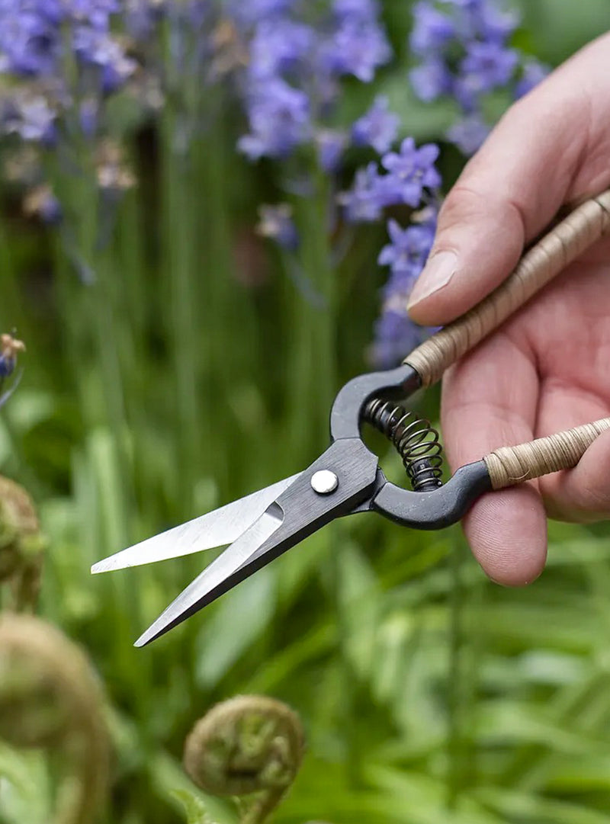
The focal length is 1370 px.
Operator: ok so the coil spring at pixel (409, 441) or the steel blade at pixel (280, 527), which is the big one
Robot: steel blade
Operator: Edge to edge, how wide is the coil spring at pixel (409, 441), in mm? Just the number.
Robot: 9
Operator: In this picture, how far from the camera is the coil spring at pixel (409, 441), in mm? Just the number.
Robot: 277
